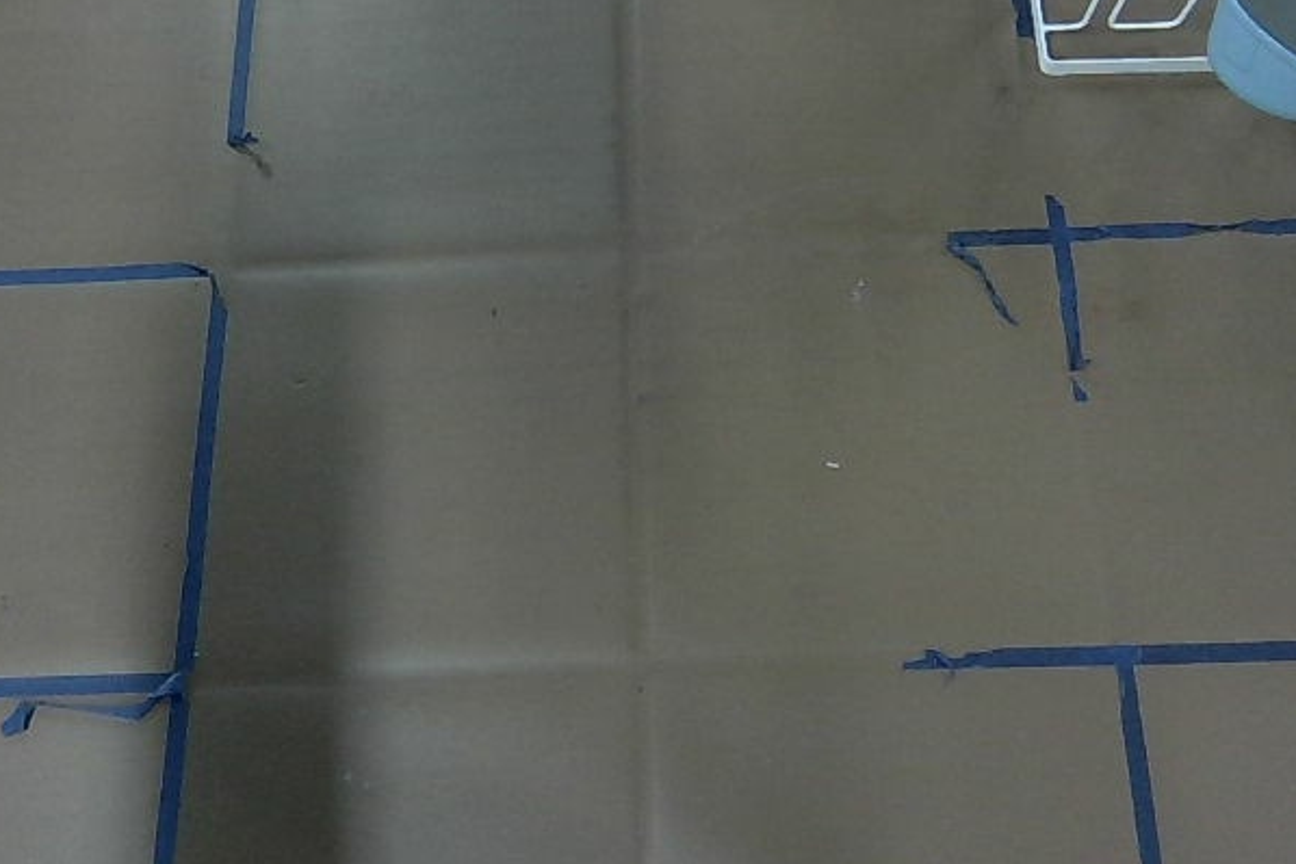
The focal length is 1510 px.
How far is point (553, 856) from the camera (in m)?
0.750
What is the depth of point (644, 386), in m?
0.850
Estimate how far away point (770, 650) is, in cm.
78.4
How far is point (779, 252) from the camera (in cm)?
87.6
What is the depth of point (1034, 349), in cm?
84.6
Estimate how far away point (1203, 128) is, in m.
0.900
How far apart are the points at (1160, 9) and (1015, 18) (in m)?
0.088
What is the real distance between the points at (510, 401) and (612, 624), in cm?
13.7
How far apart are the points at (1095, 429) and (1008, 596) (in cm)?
10.7
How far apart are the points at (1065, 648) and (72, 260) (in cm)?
60.2
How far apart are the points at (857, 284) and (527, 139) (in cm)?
21.6
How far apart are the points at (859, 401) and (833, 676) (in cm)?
15.1
